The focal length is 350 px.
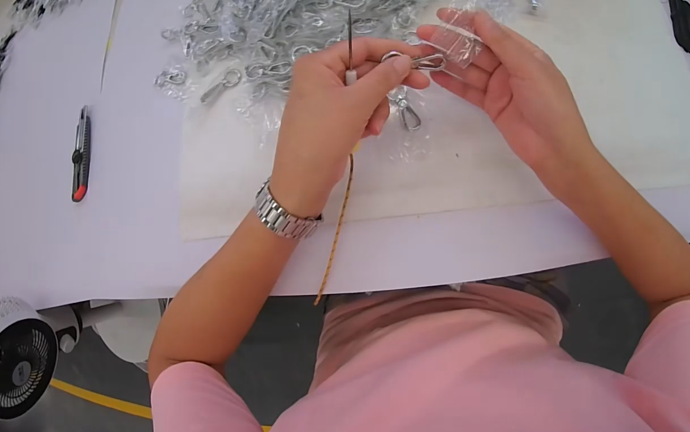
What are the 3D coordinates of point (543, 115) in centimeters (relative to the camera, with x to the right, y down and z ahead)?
(14.6, -7.7, 22.1)

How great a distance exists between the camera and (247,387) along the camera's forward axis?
3.652 feet

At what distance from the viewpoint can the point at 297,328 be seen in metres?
1.109

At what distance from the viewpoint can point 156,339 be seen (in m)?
0.307

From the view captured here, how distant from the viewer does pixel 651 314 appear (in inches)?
10.25

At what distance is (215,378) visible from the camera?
1.000 feet

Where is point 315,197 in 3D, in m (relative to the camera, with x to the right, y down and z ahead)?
(-0.022, -0.014, 0.264)

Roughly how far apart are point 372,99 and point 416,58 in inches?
2.46

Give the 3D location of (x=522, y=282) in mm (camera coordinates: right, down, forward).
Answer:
(255, 97, 447)

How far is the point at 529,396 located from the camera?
0.693 feet

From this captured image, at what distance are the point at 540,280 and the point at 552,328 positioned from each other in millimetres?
77

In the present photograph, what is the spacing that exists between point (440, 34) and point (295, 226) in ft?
0.659

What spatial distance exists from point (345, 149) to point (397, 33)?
0.614 feet

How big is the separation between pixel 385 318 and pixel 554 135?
0.309m

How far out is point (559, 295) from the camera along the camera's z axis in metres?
0.439

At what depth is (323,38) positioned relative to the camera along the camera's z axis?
32.9 centimetres

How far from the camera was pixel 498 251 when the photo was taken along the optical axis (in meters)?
0.325
